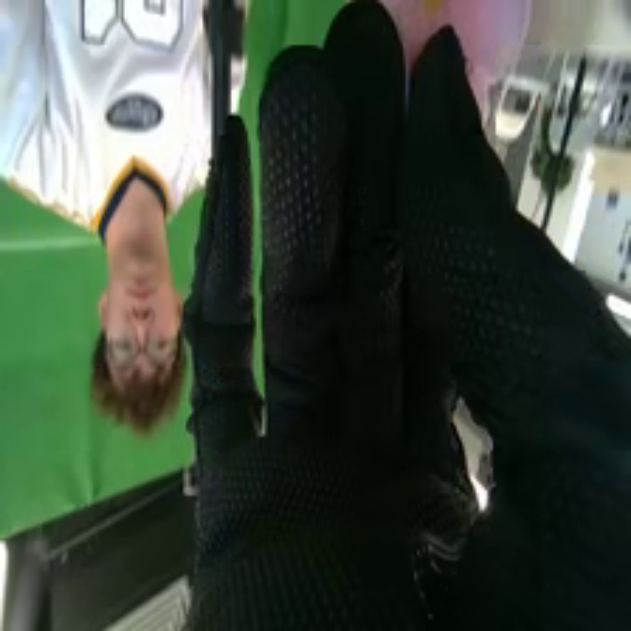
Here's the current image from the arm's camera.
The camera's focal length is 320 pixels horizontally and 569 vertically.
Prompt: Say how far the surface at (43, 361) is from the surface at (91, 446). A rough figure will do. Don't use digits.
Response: twenty-nine centimetres

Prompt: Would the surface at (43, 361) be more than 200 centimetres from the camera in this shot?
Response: no

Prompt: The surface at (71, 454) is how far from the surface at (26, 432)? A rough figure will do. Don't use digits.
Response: seventeen centimetres

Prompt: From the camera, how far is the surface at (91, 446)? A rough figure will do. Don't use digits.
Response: one hundred forty-one centimetres

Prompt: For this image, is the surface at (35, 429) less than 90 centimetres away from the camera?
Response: no

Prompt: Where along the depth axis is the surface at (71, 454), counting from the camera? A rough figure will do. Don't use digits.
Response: one hundred thirty-six centimetres

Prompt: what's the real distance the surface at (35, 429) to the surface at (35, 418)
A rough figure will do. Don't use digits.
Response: three centimetres

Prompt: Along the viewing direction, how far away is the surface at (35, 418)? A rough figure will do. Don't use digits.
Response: one hundred twenty-five centimetres

